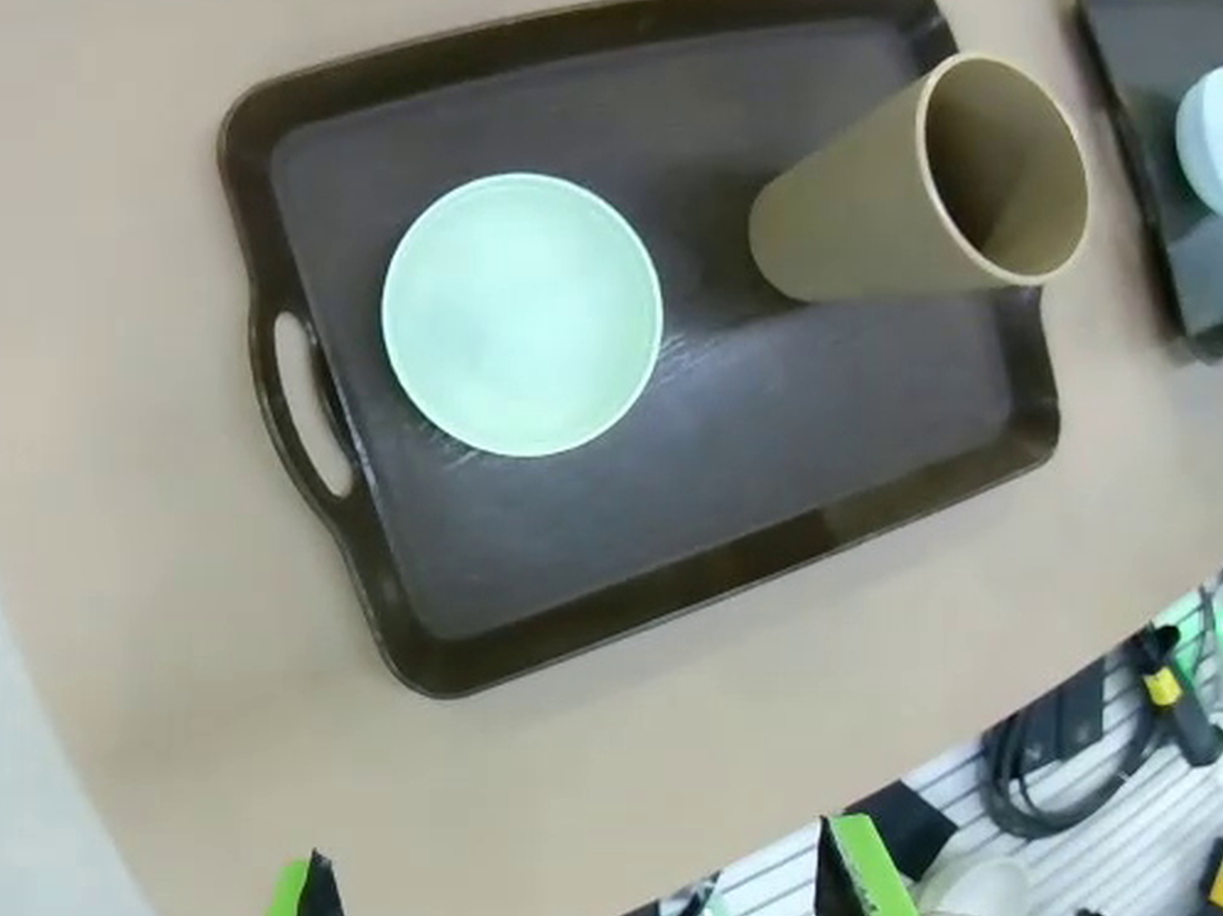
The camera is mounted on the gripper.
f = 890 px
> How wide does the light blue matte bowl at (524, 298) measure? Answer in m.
0.125 m.
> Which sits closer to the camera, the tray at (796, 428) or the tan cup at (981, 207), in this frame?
The tan cup.
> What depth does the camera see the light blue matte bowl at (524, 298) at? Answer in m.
0.387 m.
